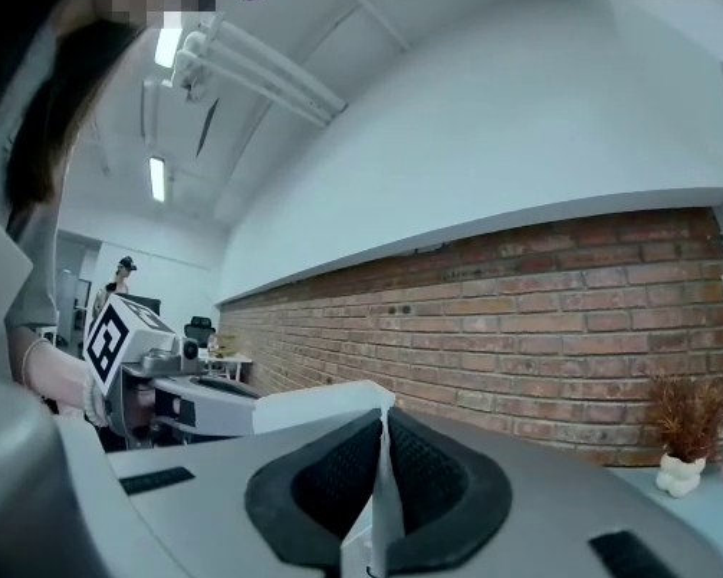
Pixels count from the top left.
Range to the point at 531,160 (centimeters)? Close to 45.5 cm.
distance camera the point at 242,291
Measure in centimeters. It's 226.1 cm away.
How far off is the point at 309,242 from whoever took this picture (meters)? Estimated at 1.271 m.
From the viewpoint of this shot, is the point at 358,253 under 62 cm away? No.
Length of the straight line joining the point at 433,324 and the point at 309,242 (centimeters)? Best guess: 87.6 cm.
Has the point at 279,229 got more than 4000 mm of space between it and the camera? No.
